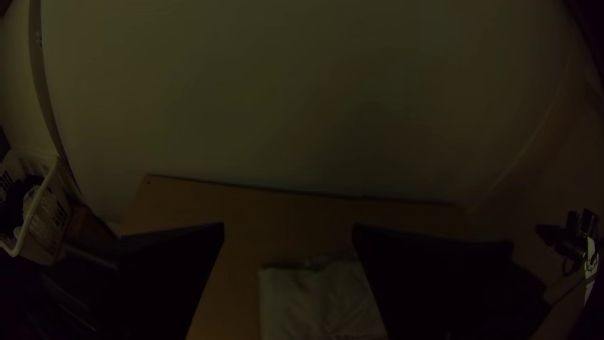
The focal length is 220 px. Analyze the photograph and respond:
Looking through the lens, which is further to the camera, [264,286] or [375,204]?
[375,204]

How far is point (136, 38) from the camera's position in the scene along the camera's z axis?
11.21 inches

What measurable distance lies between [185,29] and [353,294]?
0.63 metres

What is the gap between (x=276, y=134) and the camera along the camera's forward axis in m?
0.48

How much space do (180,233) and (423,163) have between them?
70.0cm

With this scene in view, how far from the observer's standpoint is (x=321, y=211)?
56.5 centimetres

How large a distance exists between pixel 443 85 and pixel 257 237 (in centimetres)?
58.2

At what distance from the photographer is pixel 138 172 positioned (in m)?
0.52

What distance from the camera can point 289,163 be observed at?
0.55 m

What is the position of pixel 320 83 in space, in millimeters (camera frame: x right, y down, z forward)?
(64, -178, 406)

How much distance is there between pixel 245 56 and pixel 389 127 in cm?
37.2

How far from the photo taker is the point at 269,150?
0.51m

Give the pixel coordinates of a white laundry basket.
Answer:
(39, 208)

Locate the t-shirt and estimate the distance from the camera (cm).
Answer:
(321,303), 37.9 cm

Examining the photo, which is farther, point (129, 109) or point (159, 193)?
point (159, 193)

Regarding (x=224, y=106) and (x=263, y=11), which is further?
(x=224, y=106)

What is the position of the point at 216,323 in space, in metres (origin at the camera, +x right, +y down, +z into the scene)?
(-0.132, 0.280, 0.315)

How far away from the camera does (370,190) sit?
659mm

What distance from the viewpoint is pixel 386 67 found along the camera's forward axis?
381 mm
